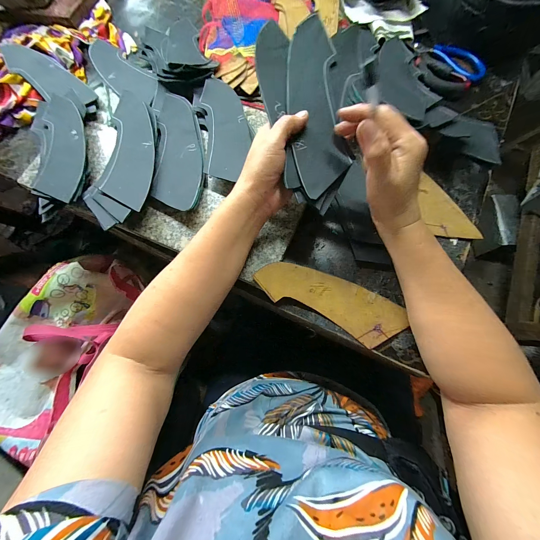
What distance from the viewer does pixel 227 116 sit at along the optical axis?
1.120 ft

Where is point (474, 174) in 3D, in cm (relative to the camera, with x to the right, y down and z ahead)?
(29.9, -14.0, 34.6)

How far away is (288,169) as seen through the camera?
259 millimetres

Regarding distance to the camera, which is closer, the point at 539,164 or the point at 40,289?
the point at 40,289

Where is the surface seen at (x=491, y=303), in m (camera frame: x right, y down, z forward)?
(0.859, 0.128, 0.918)

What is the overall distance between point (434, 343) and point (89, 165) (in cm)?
50.0

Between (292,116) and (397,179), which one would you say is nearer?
(397,179)

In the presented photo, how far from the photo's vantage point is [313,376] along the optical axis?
39.2cm

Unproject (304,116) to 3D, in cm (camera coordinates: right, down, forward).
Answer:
(3.7, -16.2, 25.0)

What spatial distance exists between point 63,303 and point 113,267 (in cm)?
12.6

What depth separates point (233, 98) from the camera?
345 millimetres

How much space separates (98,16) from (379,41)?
0.531m

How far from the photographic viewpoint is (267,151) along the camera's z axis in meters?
0.238

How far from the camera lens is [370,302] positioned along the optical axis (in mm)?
296

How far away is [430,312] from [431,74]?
0.395 metres

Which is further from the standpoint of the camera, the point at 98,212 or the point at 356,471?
the point at 98,212

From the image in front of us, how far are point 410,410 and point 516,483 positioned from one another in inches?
15.81

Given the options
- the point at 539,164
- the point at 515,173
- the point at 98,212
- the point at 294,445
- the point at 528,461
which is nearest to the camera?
the point at 528,461

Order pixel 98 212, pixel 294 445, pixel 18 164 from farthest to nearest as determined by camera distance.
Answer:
pixel 18 164 > pixel 98 212 > pixel 294 445

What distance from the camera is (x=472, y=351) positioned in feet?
0.738

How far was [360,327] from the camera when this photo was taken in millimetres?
290

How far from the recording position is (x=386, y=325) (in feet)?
0.946

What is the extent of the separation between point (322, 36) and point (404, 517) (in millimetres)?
461
